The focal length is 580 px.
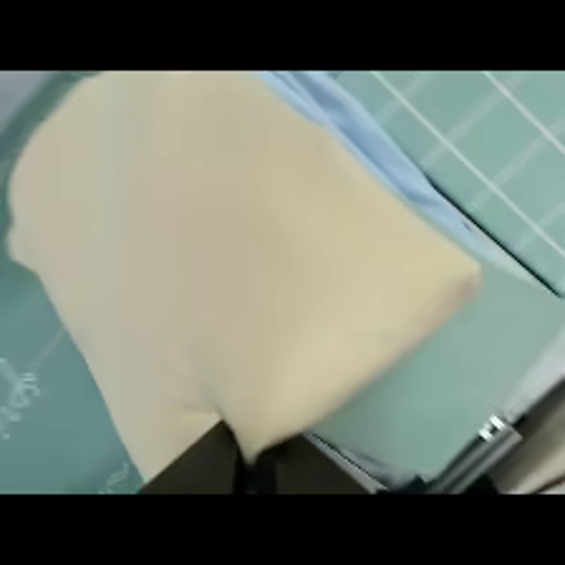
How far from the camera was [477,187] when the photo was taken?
0.455m

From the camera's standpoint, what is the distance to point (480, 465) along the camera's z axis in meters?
0.510

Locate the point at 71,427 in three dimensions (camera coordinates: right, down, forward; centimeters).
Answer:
(-15.2, 10.0, 50.8)

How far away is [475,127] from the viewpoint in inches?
17.56

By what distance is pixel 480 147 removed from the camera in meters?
0.449

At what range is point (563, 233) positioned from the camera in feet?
1.519

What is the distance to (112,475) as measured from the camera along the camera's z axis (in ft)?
1.697

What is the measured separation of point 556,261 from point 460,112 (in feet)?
0.469

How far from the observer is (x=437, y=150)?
449 mm

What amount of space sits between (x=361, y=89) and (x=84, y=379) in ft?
1.070

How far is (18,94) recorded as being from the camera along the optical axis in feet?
1.448

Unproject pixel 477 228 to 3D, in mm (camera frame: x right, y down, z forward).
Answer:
(186, -69, 463)

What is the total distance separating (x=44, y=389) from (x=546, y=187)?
0.443 m

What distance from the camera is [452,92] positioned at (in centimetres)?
44.1

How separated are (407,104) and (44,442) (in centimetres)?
41.3

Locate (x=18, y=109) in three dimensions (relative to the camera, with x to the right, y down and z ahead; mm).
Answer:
(-173, -156, 443)

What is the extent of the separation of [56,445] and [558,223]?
45.9cm

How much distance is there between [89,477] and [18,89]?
329mm
